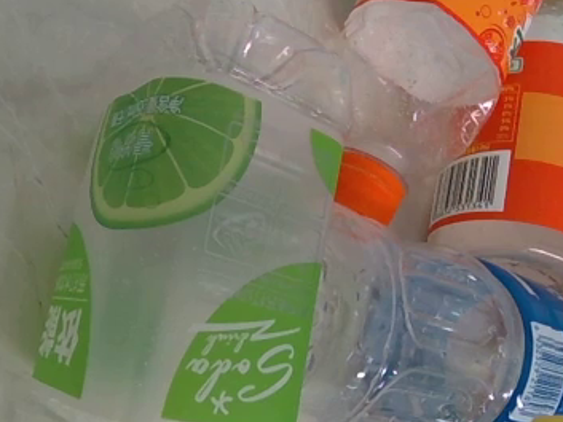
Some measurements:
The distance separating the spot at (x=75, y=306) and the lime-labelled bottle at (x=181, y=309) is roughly 1.0 in.
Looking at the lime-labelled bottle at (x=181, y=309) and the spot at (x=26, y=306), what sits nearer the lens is the lime-labelled bottle at (x=181, y=309).
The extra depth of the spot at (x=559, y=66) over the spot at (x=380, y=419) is 2.8 in.
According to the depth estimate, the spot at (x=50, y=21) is 6.7 in from the camera.
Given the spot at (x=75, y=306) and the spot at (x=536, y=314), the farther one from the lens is the spot at (x=536, y=314).
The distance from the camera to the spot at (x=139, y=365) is 4.8 in.
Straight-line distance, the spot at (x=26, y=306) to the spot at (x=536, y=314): 6.0 in.
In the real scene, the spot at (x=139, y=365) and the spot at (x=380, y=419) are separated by 3.0 in, point to point.
